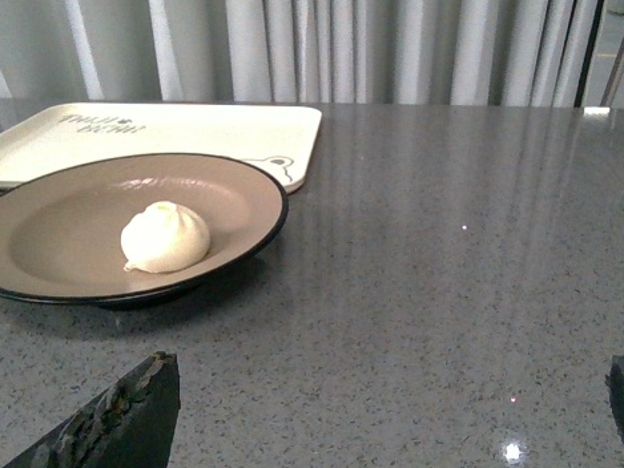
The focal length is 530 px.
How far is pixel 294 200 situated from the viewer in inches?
20.42

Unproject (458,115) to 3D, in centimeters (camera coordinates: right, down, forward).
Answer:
(21.2, -17.2, 76.1)

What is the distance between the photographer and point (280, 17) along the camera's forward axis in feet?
2.443

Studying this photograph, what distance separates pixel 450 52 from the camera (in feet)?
2.565

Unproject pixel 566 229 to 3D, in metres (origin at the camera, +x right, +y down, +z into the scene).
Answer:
(0.224, -0.004, 0.454)

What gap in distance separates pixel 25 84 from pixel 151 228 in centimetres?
64.5

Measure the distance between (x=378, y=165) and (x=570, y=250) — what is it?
0.780 feet

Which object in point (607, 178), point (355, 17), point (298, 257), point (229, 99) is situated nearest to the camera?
point (298, 257)

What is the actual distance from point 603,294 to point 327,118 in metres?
0.475

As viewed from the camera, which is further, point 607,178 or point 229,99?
point 229,99

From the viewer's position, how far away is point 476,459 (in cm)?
25.0

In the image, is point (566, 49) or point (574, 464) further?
point (566, 49)

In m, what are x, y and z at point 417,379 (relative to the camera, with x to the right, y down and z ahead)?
(0.061, 0.084, 0.299)

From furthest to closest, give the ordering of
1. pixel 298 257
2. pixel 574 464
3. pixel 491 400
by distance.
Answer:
pixel 298 257
pixel 491 400
pixel 574 464

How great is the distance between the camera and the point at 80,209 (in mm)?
436

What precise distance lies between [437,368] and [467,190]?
0.269 metres

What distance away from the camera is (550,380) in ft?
0.967

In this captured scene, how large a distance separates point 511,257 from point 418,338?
0.439 feet

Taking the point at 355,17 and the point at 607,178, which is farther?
the point at 355,17

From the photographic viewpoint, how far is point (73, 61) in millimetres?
856

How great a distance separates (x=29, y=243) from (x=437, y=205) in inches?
13.45

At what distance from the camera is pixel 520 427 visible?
26.6cm

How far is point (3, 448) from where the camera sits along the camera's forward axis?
267 mm
